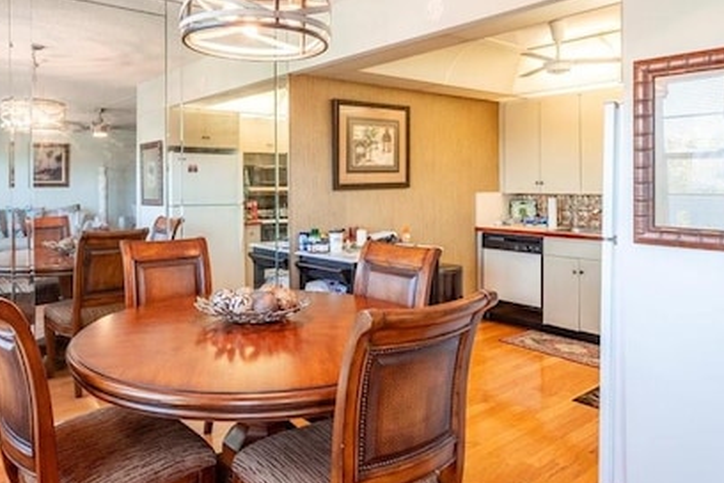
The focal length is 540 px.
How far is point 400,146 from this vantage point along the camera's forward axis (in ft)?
15.5

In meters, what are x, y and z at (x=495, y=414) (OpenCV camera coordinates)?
(0.74, 0.97, 3.27)

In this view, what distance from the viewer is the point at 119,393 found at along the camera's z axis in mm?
1388

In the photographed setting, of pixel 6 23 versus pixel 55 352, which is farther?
pixel 55 352

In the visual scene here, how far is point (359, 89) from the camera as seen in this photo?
4380mm

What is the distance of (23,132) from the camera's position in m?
2.82

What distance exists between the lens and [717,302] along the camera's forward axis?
81.1 inches

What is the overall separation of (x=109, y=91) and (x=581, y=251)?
3841mm

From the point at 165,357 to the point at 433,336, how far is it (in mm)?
783

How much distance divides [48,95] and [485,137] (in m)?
4.00

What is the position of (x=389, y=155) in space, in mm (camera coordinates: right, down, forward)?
(225, -746, 4633)

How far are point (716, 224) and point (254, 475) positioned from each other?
5.77 ft

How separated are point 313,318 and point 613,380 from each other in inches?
52.5

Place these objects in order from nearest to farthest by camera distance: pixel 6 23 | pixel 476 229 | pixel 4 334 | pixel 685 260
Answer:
1. pixel 4 334
2. pixel 685 260
3. pixel 6 23
4. pixel 476 229

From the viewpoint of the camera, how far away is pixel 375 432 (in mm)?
1358

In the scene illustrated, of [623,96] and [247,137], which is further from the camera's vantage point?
[247,137]

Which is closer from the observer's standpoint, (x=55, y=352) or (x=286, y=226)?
(x=55, y=352)

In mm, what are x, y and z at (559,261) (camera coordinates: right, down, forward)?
(1660, 153, 4817)

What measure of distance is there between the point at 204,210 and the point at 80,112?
3.76ft

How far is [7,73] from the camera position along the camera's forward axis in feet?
9.08

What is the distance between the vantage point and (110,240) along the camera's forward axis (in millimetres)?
3307

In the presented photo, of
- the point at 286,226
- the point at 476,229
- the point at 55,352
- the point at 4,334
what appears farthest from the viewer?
the point at 476,229

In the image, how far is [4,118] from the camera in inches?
108
